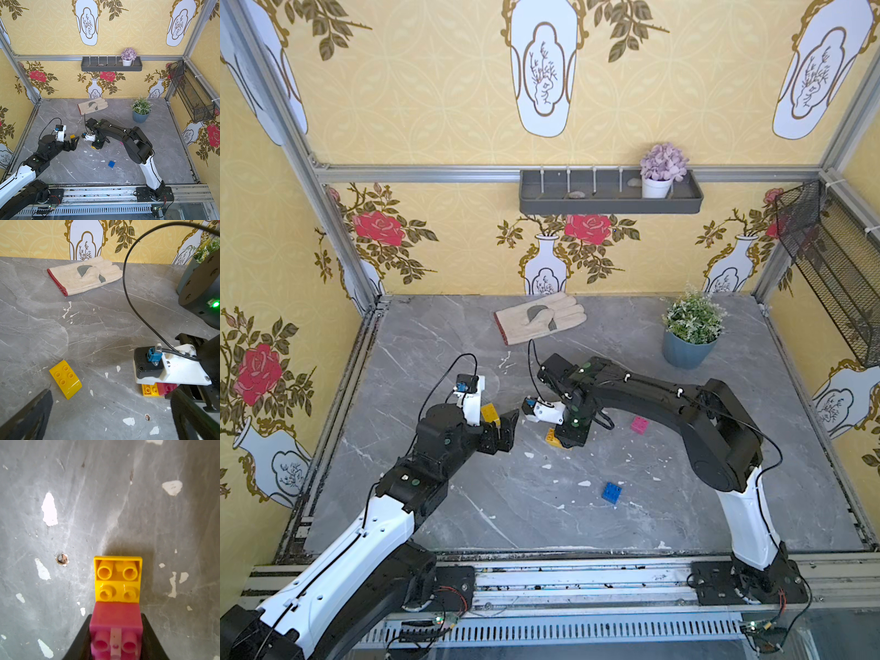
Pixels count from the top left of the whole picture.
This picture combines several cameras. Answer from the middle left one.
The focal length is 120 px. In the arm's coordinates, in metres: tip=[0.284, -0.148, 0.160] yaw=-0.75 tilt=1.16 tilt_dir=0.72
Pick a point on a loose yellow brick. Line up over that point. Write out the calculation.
Loose yellow brick: pixel (65, 379)
Spot straight below the gripper: (91, 416)
Gap right in the image ≈ -0.052 m
Gap up in the image ≈ 0.049 m
Image right, in the arm's axes = (cos(yaw), sin(yaw)) = (cos(-0.75), sin(-0.75)) = (0.732, -0.682)
Image up, in the arm's axes = (-sin(yaw), cos(yaw)) = (0.682, 0.732)
Move = gap right * image right + gap up * image up = -0.052 * (0.732, -0.682) + 0.049 * (0.682, 0.732) = (-0.005, 0.071) m
Target = tip + move = (0.284, -0.148) + (-0.005, 0.071) = (0.279, -0.077) m
Length of the move = sqrt((-0.005)^2 + 0.071^2) = 0.071 m
Lined up before moving (within 0.02 m)? 0.071 >= 0.02, so no
